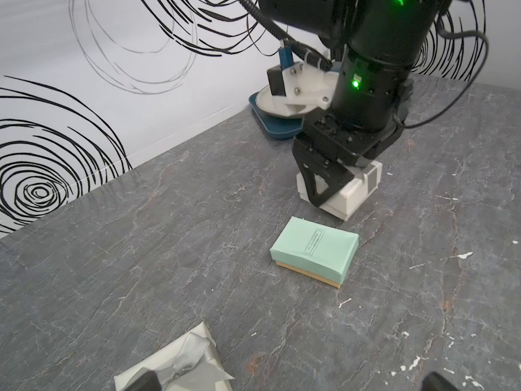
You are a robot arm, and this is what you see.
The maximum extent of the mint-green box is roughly 0.081 m.
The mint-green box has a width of 0.053 m.
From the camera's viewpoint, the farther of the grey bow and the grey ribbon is the grey ribbon.
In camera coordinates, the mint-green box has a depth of 0.273 m.
